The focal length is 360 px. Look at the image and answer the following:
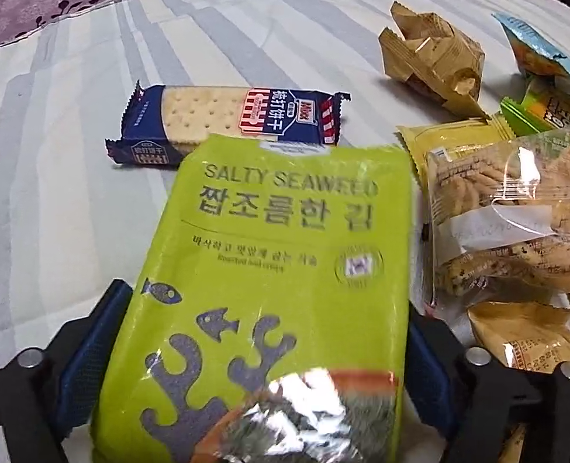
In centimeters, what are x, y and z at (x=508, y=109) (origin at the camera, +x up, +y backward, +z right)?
(6.9, -17.8, 13.8)

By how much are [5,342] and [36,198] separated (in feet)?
0.273

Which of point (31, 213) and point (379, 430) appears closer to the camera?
point (379, 430)

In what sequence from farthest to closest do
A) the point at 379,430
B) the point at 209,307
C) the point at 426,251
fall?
the point at 426,251
the point at 209,307
the point at 379,430

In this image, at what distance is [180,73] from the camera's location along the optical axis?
22.7 centimetres

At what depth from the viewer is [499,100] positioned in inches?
8.27

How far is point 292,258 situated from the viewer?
0.108 meters

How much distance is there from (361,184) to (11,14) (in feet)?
2.349

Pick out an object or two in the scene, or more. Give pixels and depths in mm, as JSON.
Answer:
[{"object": "green seaweed pack", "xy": [267, 286], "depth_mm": 103}]

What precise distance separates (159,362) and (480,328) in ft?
0.340

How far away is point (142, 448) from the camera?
74mm

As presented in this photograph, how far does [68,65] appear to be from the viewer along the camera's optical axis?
0.253m

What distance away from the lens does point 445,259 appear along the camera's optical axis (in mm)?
125

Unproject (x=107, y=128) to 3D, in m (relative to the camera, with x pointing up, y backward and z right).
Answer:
(0.062, -0.195, -0.108)

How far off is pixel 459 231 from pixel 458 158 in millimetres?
35

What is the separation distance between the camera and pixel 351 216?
0.374 feet

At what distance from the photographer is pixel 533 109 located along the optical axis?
172 mm

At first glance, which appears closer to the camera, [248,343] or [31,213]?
[248,343]
